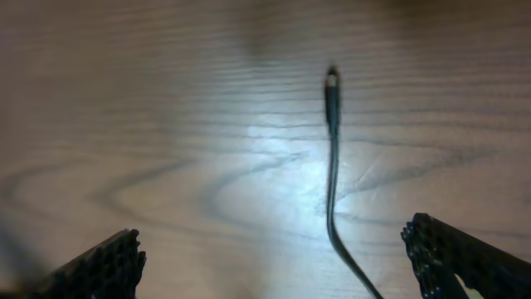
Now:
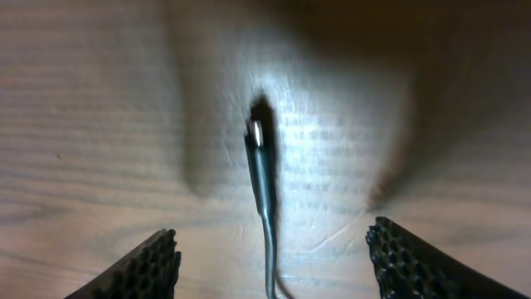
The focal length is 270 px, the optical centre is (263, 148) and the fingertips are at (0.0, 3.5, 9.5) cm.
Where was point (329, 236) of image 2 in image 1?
[365, 171]
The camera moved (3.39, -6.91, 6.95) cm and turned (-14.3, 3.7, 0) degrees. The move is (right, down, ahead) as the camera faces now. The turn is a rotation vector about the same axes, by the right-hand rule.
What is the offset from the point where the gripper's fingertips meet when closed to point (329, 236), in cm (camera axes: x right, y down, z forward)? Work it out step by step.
In image 1: (365, 171)
Lens distortion: small
Without the rotation = (365, 171) rotated by (14.3, -3.7, 0) degrees = (346, 103)
Parallax in y = 103 − 236 = -133 px
Pixels from centre = 103 − 148 = -45 px
Depth = (focal length × move down − pixels from centre × move ahead) ÷ parallax = (270 × (-6.91) − (-45) × 6.95) ÷ (-133) = (-1865.7 − (-312.75)) ÷ (-133) = -1552.95 ÷ (-133) = 11.7 cm
Right of the camera = (x − centre x) × depth ÷ focal length = (329 − 263) × 11.7 ÷ 270 = 2.9 cm
Down from the camera = (y − centre y) × depth ÷ focal length = (236 − 148) × 11.7 ÷ 270 = 3.8 cm
From the fingertips = (right, down, depth) − fingertips = (2.9, 3.8, 11.7) − (0.0, 3.5, 9.5) = (2.9, 0.3, 2.2) cm
Between the fingers? no
